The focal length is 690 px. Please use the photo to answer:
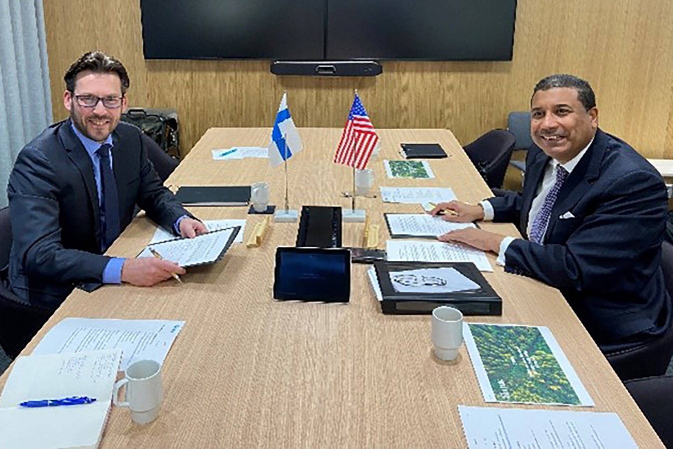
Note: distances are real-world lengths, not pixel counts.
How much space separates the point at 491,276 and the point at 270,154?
968 millimetres

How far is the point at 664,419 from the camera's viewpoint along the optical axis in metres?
1.58

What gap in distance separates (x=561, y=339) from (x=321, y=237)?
0.93 m

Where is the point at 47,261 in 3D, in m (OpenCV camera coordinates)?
(-0.85, 0.11, 2.03)

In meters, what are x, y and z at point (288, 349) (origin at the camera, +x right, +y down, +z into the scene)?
(-0.11, 0.29, 1.63)

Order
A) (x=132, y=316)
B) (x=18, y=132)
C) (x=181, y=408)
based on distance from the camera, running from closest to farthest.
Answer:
(x=181, y=408) < (x=132, y=316) < (x=18, y=132)

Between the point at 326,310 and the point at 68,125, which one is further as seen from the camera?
the point at 68,125

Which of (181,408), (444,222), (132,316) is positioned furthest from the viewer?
(444,222)

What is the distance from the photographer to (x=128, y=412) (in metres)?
1.38

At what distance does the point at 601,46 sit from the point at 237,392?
4.40 m

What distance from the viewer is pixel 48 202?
2.15 meters

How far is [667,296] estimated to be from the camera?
2100mm

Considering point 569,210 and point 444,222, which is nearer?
point 569,210

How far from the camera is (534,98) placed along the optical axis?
7.53 ft

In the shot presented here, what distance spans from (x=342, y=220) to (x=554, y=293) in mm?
872

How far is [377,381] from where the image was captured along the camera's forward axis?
4.92ft

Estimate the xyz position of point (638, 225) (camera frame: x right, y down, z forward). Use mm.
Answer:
(867, 4, 1984)

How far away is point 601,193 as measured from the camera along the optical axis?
204cm

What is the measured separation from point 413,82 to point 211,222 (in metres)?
2.95

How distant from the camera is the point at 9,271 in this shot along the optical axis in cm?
226

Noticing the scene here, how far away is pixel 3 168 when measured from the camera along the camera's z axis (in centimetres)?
432

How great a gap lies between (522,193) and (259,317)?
1.27 metres

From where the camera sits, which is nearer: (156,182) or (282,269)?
(282,269)
